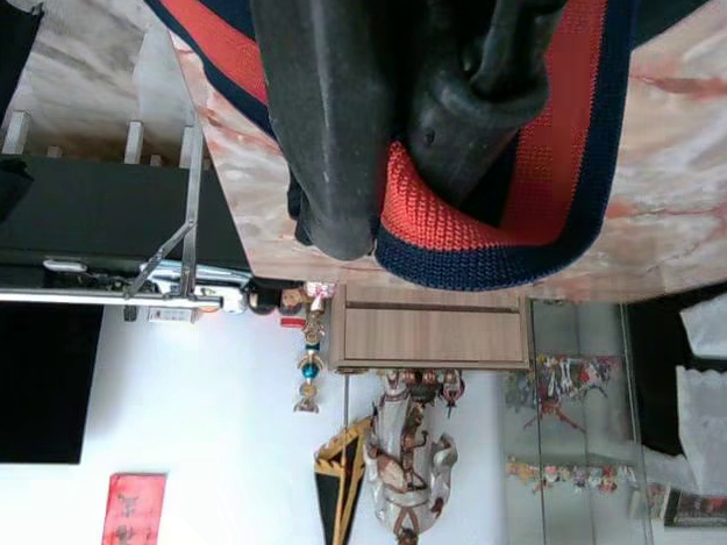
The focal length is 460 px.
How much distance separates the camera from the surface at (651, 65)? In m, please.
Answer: about 0.299 m
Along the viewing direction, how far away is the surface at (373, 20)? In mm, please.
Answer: about 69 mm
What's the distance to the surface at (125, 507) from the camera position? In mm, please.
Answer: about 1632 mm
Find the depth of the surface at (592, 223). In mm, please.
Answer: about 85 mm
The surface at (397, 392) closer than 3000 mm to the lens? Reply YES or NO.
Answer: YES
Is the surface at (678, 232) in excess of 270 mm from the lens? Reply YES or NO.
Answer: YES
